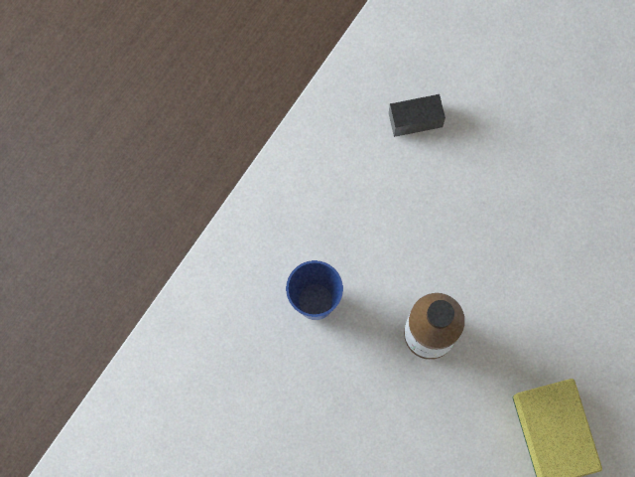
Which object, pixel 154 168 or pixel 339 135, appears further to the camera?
pixel 154 168

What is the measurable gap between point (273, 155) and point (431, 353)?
32.8 centimetres

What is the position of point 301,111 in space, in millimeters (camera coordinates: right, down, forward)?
(-21, -163, 1457)

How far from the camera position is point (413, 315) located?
1.283 metres

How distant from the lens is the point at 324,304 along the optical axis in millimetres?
1394

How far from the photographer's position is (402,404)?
1368mm

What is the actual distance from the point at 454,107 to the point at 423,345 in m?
0.338

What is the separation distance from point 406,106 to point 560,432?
1.441 ft

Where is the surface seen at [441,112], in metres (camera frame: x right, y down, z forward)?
(0.155, -0.157, 1.416)

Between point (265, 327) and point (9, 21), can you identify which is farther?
point (9, 21)

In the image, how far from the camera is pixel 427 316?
124.8 centimetres

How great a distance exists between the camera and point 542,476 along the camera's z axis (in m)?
1.316

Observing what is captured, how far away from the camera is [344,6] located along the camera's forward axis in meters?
2.193

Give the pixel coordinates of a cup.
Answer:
(315, 289)

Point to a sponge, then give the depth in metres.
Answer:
(557, 430), 1.327 metres

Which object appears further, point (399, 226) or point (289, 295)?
point (399, 226)

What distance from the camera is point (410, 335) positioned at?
1314mm

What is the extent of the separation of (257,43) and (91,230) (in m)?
0.478

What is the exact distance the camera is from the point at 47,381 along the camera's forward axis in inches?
80.01
